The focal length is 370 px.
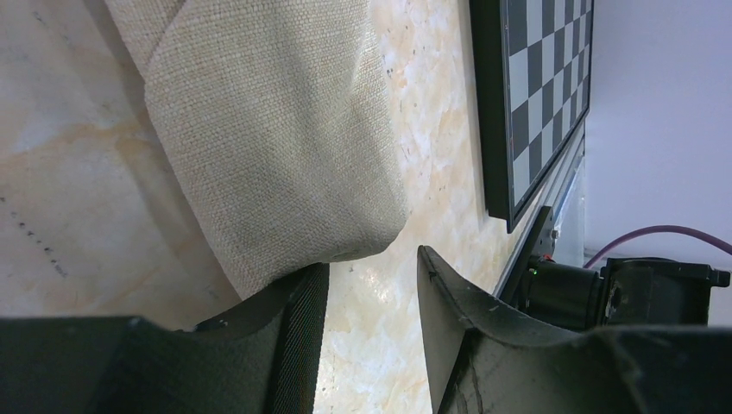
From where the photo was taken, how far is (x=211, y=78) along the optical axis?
0.091 meters

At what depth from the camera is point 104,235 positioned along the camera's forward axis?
9.2cm

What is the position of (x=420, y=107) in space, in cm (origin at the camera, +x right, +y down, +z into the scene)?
(2.6, -5.3, 19.9)

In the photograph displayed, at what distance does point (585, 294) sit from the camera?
32.8 centimetres

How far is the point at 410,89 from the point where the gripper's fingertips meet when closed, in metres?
0.091

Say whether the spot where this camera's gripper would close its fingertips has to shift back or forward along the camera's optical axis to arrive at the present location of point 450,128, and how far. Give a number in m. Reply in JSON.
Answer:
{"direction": "forward", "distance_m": 0.079}

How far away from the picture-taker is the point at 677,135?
50.0 cm

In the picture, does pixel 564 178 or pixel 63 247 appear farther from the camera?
pixel 564 178

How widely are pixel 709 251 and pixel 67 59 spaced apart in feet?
2.491

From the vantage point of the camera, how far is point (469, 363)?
0.217ft

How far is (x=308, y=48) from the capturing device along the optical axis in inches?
4.12

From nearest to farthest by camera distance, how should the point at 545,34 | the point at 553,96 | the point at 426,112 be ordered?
the point at 426,112 → the point at 545,34 → the point at 553,96

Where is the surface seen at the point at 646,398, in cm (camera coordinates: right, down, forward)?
(2.2, 1.5, 3.0)

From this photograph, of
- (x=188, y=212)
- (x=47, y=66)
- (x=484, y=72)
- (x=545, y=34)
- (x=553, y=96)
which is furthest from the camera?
(x=553, y=96)

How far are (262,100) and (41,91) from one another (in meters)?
0.047

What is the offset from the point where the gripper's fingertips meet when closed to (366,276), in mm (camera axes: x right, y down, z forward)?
(-3, 14, 30)

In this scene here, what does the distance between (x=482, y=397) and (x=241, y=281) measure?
7.8 cm

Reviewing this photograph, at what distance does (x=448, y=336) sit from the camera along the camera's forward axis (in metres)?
0.083

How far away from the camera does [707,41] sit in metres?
0.426

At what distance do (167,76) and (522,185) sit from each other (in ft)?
0.860

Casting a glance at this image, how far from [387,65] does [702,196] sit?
1.930 feet

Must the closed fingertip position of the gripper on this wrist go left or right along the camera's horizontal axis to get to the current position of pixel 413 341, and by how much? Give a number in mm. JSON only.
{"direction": "right", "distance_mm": 25}

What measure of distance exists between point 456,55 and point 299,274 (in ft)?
0.564

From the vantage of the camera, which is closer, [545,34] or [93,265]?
[93,265]

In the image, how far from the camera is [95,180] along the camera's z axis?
89mm

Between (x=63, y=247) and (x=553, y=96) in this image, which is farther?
(x=553, y=96)

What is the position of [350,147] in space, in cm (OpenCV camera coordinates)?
(-0.7, -1.9, 12.0)
